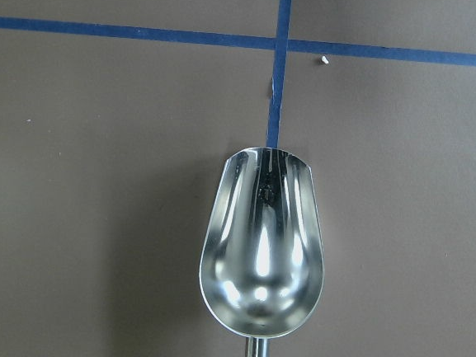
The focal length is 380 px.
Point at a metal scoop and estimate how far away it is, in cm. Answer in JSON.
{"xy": [262, 250], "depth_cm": 30.6}
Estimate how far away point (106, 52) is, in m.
0.33
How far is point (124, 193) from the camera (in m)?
0.34
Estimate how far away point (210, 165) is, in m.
0.33
